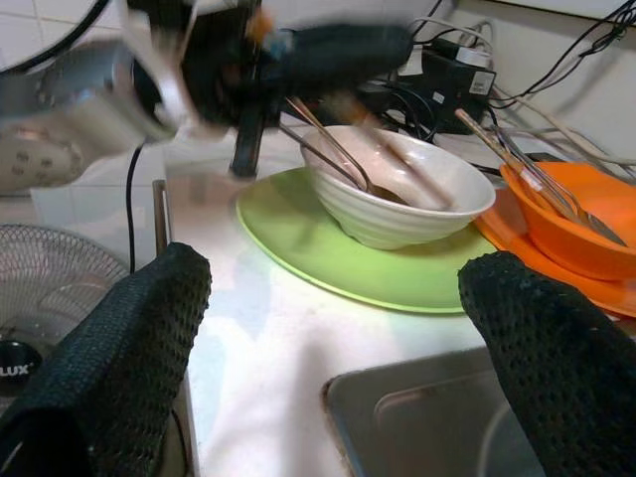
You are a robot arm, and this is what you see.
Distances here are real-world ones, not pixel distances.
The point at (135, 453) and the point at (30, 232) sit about 884 mm from each other.
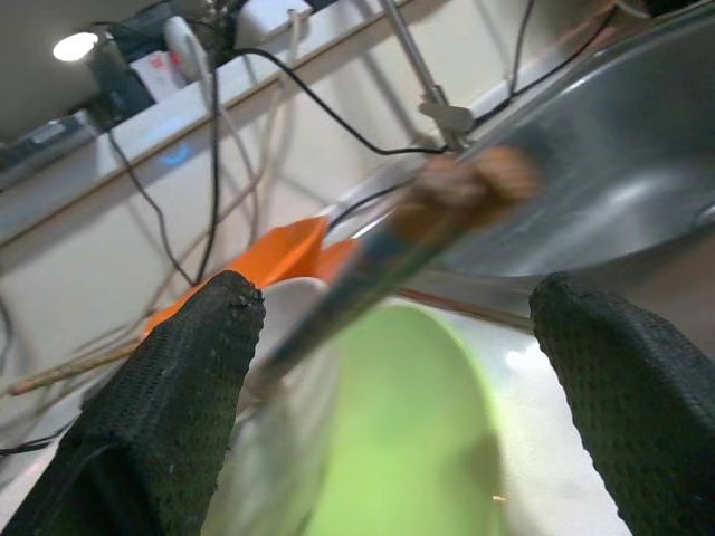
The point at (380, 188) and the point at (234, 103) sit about 208 mm from each other.
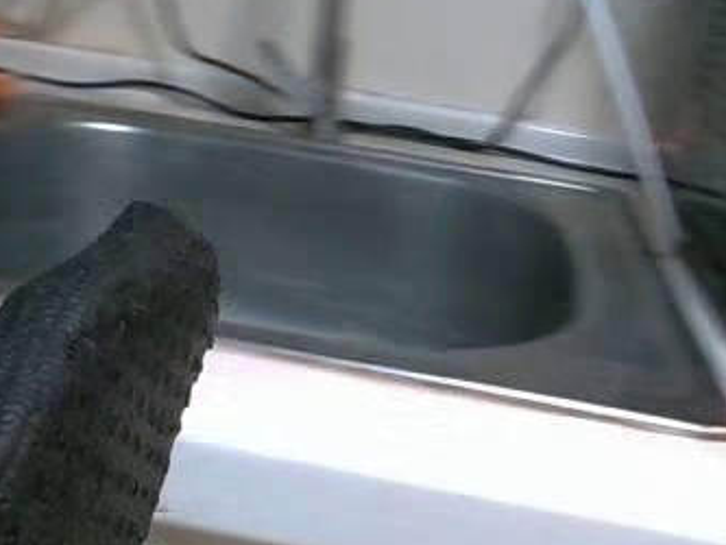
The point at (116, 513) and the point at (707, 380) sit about 347 mm from each other.
